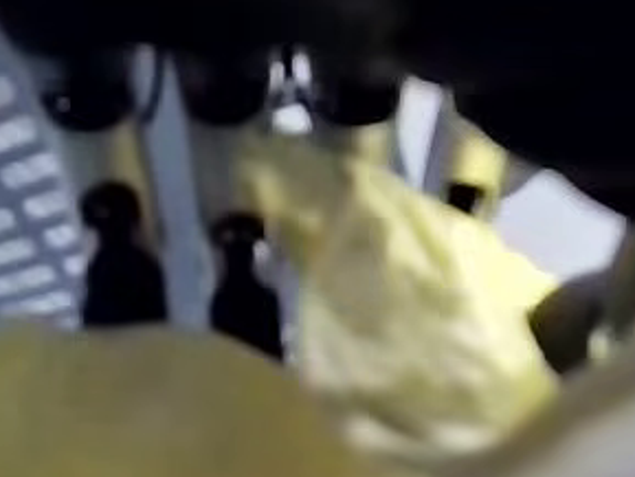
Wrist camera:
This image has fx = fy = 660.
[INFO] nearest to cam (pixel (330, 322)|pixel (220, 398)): pixel (220, 398)
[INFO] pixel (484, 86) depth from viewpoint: 9.4 cm
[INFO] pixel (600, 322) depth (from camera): 15.4 cm
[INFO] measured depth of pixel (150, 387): 8.6 cm
